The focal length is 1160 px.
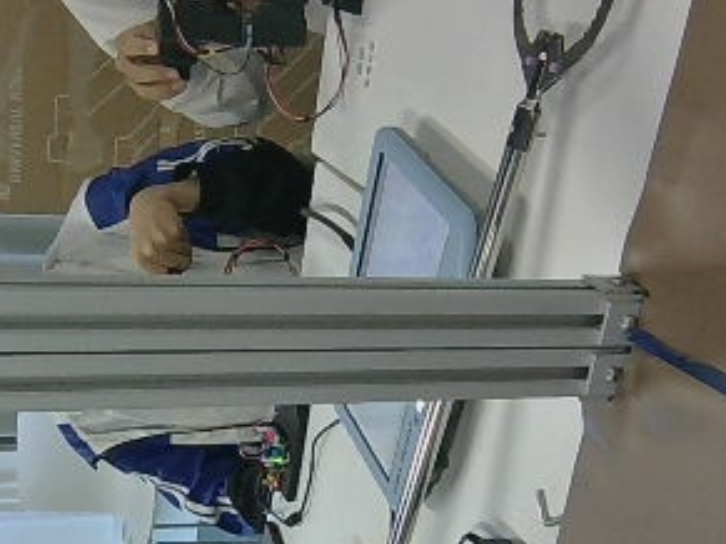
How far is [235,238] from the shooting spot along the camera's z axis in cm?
158.7

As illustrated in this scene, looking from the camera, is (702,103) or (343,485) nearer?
(702,103)

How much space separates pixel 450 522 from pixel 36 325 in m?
0.56

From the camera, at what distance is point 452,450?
1008mm

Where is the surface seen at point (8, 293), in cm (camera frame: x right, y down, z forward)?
(-16.1, 0.9, 51.7)

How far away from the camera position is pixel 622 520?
0.67 meters

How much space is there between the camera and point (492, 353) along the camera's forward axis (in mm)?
624

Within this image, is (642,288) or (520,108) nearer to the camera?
(642,288)

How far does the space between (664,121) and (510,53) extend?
31.3cm

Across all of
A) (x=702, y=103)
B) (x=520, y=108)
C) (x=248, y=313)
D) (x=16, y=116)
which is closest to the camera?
(x=248, y=313)

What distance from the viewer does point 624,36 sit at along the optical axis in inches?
31.99

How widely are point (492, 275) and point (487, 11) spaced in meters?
0.23

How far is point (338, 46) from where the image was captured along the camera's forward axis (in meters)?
1.26

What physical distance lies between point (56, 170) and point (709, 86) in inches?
99.88

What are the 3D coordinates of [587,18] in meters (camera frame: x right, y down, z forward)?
(0.155, -0.175, 0.852)

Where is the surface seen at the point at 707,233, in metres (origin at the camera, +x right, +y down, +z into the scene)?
(0.174, -0.019, 0.615)

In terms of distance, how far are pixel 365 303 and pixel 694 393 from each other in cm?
18.1

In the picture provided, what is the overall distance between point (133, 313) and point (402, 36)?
2.107 feet

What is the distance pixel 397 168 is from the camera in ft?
3.44

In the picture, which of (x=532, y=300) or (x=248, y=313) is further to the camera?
(x=532, y=300)

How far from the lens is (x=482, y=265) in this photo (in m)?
0.90

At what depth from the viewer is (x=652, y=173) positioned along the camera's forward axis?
655 millimetres

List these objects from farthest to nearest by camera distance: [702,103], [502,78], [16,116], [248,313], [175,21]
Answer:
[16,116] > [175,21] > [502,78] > [702,103] > [248,313]
